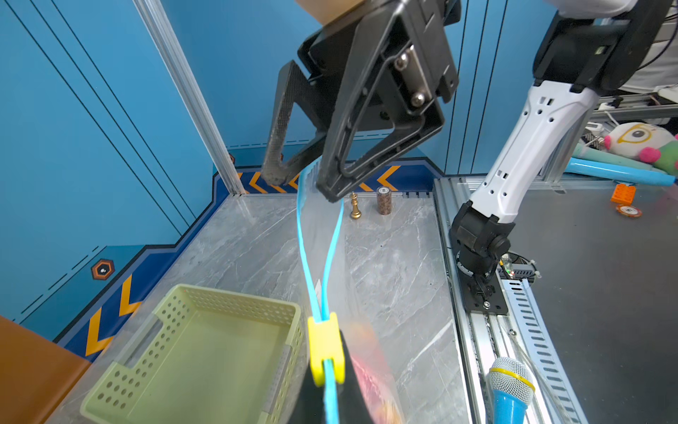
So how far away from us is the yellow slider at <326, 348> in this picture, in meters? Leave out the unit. 0.080
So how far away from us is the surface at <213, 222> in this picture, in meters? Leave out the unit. 0.784
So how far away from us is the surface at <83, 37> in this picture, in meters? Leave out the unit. 0.502
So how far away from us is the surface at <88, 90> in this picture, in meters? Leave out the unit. 0.512
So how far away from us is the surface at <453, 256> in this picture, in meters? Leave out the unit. 0.532
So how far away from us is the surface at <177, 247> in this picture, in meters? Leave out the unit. 0.716
